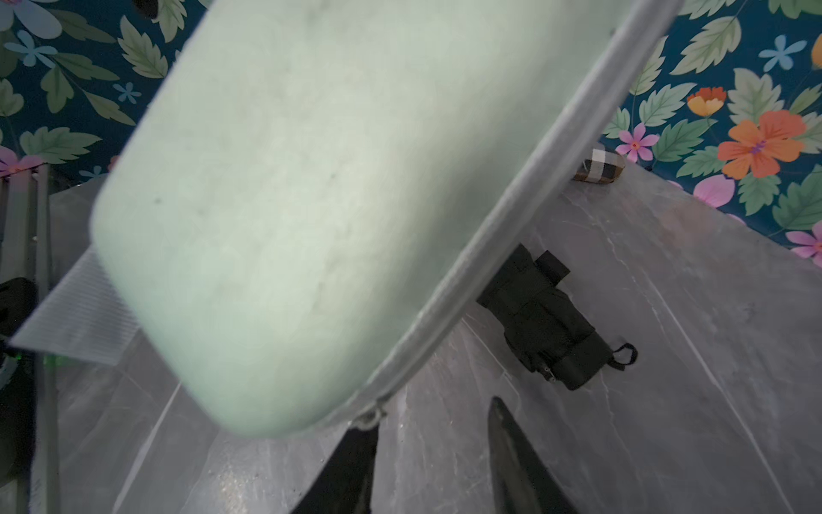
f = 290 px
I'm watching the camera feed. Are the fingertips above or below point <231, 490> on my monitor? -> above
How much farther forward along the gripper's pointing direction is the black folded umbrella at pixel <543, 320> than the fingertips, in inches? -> 5.4 inches
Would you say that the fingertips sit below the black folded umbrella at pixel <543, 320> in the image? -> yes
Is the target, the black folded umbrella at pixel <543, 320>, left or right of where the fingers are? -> right
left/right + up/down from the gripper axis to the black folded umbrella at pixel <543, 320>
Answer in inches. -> right 4.0 inches, then down 3.0 inches
